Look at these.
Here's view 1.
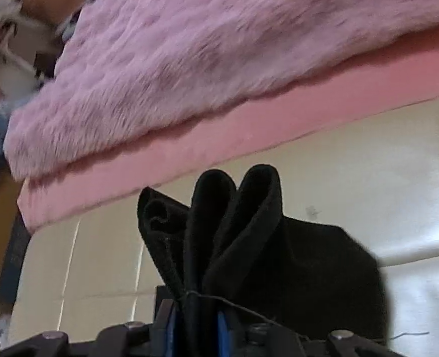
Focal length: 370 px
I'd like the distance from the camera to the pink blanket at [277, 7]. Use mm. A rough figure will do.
394 millimetres
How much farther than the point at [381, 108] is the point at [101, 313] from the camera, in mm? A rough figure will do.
132 millimetres
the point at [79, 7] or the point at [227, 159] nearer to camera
The point at [227, 159]
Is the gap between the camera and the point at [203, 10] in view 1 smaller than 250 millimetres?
No
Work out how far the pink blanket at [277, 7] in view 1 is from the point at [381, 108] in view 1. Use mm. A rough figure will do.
160 millimetres
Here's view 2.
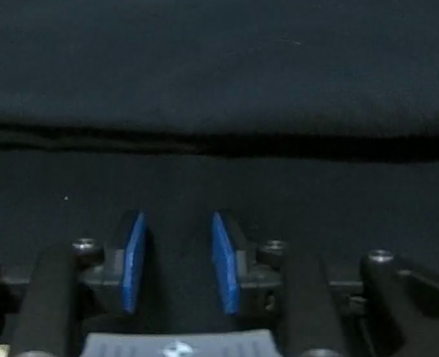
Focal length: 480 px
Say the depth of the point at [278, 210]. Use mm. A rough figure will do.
151 millimetres
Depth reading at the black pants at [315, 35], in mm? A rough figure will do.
162 millimetres
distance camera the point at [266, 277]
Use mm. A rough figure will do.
94 millimetres
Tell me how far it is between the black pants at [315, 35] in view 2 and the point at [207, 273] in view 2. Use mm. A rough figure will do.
88 millimetres
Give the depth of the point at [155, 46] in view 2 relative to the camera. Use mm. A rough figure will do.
182 millimetres
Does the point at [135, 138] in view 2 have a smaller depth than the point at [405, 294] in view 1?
Yes
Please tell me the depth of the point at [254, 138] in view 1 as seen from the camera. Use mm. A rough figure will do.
474 millimetres
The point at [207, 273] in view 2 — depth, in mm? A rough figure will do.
150 millimetres
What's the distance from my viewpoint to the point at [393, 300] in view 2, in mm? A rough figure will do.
75 millimetres
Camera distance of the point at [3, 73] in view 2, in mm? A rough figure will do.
199 millimetres
